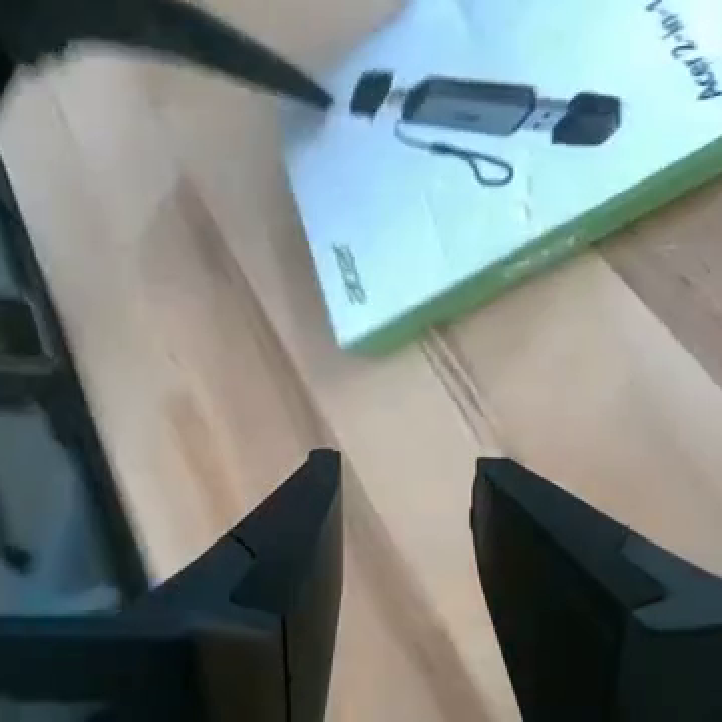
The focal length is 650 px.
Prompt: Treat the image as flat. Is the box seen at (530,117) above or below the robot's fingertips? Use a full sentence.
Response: In the image, the box seen at (530,117) is above the robot's fingertips.

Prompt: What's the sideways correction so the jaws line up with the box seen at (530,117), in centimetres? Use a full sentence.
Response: The horizontal offset in the image from the tool tip to the box seen at (530,117) is 3.2 centimetres right.

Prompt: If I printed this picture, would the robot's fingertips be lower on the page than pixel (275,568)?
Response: No.

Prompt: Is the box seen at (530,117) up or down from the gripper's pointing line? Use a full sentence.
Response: To aim directly at the box seen at (530,117), the end effector must shift, in its own frame, up.

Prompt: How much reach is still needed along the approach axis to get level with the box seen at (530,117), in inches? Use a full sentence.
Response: The gripper's remaining advance to be level with the box seen at (530,117) is 2.8 inches.

